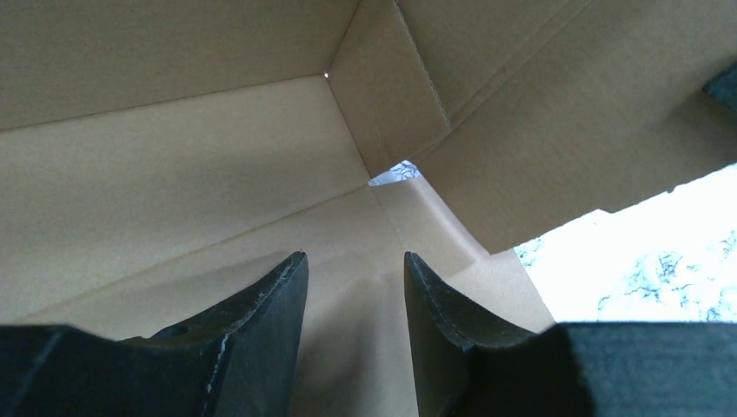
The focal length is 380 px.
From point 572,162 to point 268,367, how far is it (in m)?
0.112

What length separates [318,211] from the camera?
16.2 cm

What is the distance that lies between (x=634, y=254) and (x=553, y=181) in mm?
191

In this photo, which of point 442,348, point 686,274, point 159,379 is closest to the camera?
point 159,379

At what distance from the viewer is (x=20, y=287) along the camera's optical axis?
11.5 cm

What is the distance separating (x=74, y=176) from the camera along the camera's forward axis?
128mm

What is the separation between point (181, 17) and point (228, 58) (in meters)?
0.029

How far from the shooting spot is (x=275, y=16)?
0.140m

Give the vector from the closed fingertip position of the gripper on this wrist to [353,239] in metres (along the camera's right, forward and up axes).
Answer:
(-0.001, 0.015, 0.007)

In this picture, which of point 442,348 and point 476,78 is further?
point 476,78

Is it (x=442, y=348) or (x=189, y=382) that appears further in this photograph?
(x=442, y=348)

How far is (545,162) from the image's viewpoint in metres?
0.131

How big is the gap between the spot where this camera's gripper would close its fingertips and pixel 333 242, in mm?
16

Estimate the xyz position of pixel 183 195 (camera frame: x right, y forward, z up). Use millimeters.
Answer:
(-71, 141, 6)

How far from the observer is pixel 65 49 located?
4.28 inches

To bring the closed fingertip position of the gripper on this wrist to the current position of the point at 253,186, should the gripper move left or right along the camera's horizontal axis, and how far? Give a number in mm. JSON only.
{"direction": "left", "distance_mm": 41}

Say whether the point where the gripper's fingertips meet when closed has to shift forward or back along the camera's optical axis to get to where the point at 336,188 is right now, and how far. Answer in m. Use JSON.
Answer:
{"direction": "forward", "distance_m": 0.019}

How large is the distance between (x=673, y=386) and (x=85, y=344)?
0.181 ft

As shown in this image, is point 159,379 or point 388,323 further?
point 388,323

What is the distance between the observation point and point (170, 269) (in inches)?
5.19

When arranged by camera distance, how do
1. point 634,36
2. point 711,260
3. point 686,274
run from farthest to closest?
1. point 711,260
2. point 686,274
3. point 634,36

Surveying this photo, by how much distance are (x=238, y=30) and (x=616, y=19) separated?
12.0 cm

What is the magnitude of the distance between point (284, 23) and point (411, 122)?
0.062m

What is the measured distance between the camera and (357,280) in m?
0.159

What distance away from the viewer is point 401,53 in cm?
14.3

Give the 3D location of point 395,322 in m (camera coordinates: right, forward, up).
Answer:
(0.010, 0.159, -0.046)

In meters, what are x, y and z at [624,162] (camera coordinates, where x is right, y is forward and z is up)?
(0.078, 0.115, 0.015)
